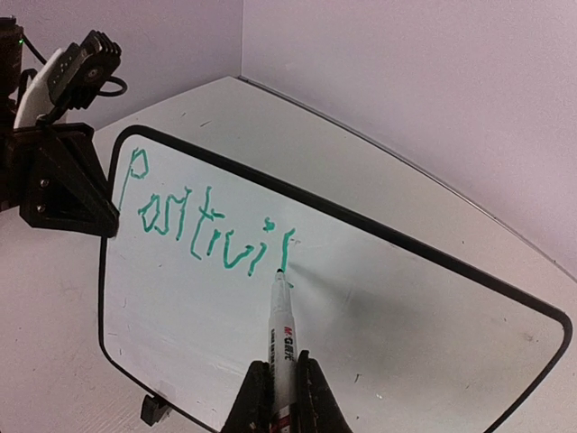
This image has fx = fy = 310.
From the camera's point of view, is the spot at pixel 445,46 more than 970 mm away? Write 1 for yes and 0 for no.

0

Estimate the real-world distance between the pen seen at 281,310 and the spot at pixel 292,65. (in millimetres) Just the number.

654

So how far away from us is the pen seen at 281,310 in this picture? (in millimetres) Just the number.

112

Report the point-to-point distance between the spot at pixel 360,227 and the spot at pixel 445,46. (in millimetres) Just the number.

454

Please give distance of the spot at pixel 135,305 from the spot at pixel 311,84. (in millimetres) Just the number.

592

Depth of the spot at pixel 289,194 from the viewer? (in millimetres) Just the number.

139

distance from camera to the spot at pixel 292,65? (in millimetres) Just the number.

645

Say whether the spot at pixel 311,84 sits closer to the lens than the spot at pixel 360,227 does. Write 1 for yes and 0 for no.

0

